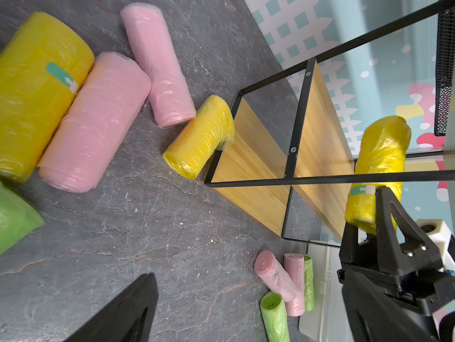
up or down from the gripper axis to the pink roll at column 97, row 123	up
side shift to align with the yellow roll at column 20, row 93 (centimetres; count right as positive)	-18
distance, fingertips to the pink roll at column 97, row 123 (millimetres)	201
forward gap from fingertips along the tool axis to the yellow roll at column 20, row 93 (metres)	0.11
